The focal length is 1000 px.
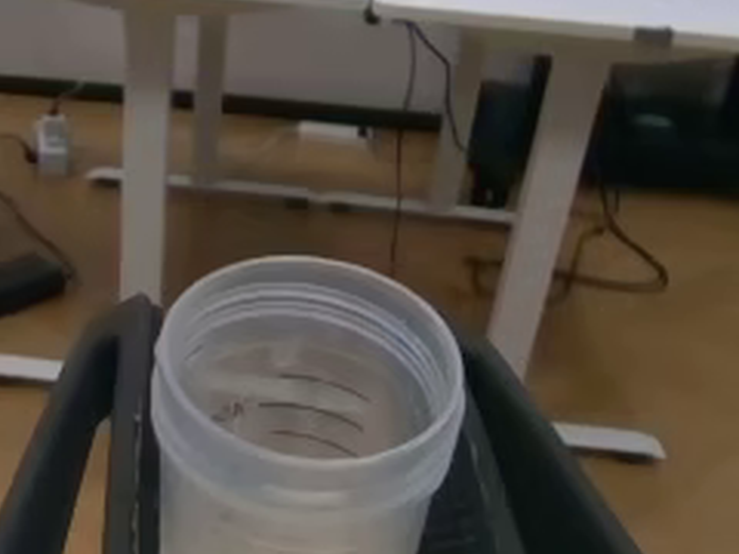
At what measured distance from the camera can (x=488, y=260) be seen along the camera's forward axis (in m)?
2.391

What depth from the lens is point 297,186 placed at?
264.7cm

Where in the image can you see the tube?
(303, 527)

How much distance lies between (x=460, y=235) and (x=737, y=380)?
2.412 feet

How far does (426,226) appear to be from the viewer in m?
2.518

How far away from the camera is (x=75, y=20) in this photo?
304.2 cm

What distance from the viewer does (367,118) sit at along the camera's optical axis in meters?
3.242

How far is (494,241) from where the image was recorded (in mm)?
2487

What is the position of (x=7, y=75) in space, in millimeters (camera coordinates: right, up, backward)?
(-1149, 644, -3114)

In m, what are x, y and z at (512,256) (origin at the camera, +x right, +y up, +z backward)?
(0.206, 0.026, -1.558)

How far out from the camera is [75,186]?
246.9 centimetres

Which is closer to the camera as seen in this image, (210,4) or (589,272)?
(210,4)

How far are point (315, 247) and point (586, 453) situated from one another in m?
0.858

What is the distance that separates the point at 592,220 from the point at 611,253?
190 mm

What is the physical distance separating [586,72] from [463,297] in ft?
2.663

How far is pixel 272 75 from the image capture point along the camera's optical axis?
10.489ft

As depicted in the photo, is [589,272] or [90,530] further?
[589,272]
